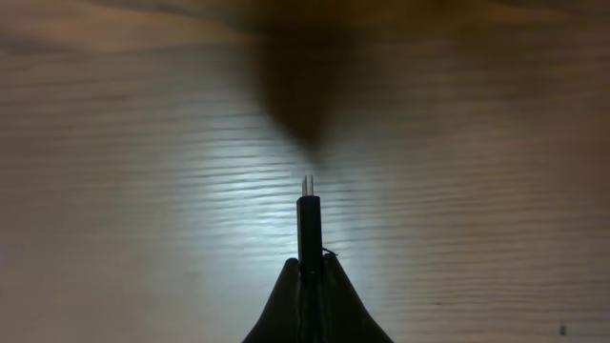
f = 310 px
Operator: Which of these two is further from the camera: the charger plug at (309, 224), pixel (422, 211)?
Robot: Pixel (422, 211)
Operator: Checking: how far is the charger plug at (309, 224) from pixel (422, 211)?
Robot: 2.4 inches
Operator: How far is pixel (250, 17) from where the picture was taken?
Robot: 3.9 inches
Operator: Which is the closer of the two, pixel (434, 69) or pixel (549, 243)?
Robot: Pixel (434, 69)
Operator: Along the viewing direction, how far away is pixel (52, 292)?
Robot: 5.7 inches
